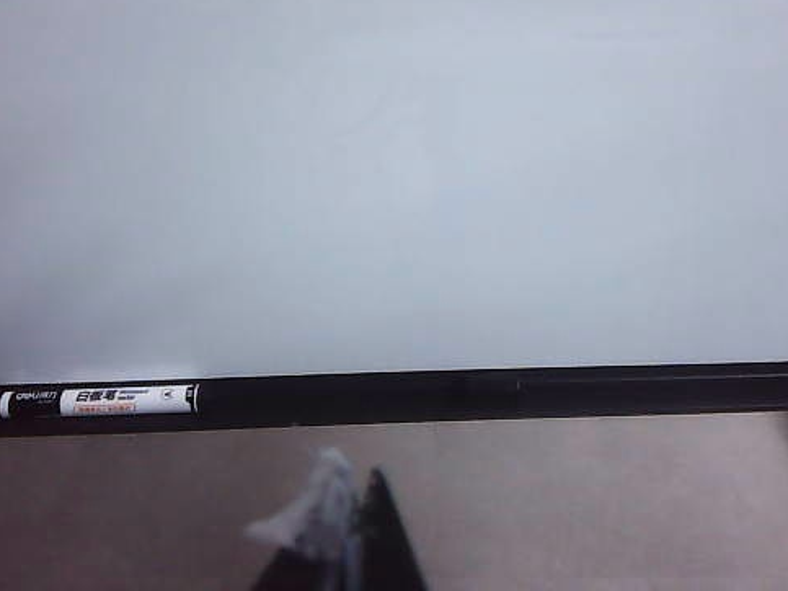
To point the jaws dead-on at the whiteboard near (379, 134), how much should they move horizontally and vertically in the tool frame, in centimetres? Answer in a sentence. Aligning the claw with the whiteboard near (379, 134) in the gripper frame takes 1.8cm to the left and 7.7cm down.
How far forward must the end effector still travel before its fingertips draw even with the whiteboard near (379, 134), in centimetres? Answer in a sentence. The whiteboard near (379, 134) lies ahead of the gripper tips, along the gripper axis, by 28.9cm.
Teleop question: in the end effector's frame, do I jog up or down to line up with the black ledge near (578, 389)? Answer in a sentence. To aim directly at the black ledge near (578, 389), the end effector must shift, in its own frame, down.
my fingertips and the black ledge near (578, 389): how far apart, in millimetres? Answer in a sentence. The black ledge near (578, 389) lies roughly 387mm from the fingertips.
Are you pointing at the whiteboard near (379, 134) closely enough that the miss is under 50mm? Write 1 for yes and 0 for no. 0
